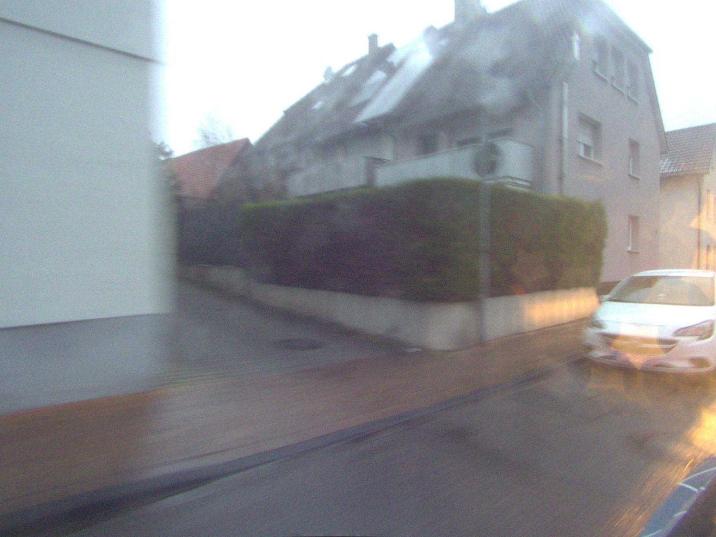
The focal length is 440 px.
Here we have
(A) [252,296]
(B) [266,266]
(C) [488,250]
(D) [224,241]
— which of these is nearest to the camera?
(C) [488,250]

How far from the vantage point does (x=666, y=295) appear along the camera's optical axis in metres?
7.10

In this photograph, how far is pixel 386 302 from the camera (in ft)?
27.5

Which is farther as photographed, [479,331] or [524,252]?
[524,252]

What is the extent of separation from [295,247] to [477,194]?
14.8 ft

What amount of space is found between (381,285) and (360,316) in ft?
2.97

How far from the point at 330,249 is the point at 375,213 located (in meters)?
1.59

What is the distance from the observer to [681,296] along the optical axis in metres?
6.53

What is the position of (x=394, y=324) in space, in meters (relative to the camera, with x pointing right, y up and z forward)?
(0.67, -1.00, 8.23)

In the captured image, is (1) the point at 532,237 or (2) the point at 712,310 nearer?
(2) the point at 712,310

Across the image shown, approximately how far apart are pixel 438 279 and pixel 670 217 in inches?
851

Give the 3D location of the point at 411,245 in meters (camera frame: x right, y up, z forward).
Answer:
(0.90, 0.38, 7.72)

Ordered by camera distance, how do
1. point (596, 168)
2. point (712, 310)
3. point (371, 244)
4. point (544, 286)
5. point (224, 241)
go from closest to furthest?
point (712, 310) → point (371, 244) → point (544, 286) → point (224, 241) → point (596, 168)

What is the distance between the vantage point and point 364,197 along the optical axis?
8.51 m

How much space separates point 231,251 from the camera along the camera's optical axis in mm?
12925

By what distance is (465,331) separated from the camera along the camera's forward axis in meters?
7.61

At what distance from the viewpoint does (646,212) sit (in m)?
17.9

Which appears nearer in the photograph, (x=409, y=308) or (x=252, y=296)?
(x=409, y=308)

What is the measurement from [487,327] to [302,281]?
14.5 feet

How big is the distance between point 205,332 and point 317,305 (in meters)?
2.95

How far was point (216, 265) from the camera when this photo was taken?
14028 mm

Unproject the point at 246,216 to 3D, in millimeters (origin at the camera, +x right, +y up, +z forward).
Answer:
(-3007, 1331, 11772)

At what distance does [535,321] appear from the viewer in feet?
31.0
